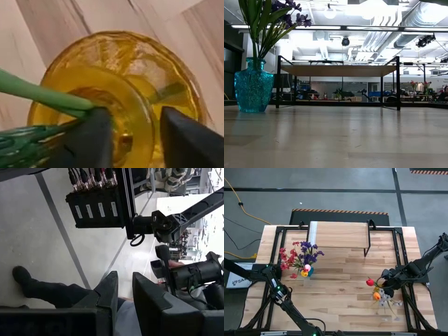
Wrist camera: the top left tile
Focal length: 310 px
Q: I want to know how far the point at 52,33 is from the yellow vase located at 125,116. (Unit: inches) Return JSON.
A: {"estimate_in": 4.6}
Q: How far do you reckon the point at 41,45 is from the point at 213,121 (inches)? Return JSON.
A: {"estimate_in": 4.5}
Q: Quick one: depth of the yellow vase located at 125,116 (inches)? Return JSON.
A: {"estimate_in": 3.8}
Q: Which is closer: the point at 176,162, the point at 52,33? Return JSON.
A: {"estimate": "point at 176,162"}
